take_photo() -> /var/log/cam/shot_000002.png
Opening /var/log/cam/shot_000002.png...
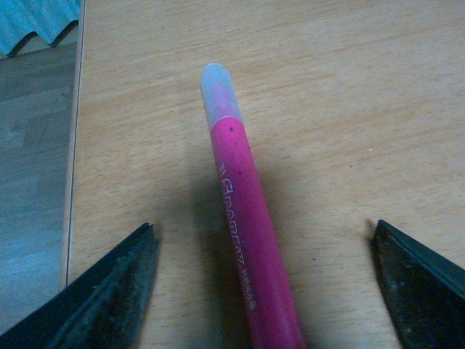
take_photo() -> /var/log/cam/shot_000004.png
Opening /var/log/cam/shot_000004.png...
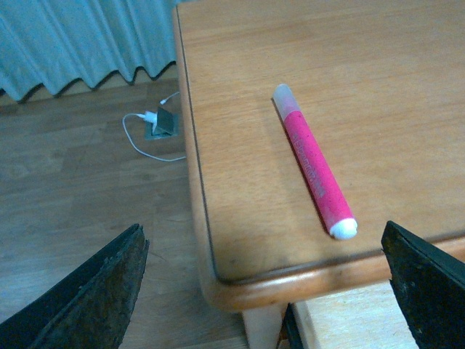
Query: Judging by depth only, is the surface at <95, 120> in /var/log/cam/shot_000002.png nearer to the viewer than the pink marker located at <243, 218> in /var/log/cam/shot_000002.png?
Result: No
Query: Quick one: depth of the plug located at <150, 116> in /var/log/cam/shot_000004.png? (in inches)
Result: 40 inches
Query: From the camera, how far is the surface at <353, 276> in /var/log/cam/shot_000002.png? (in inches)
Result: 4 inches
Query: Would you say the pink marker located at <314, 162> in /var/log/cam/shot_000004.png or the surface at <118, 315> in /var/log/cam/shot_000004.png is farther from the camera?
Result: The pink marker located at <314, 162> in /var/log/cam/shot_000004.png
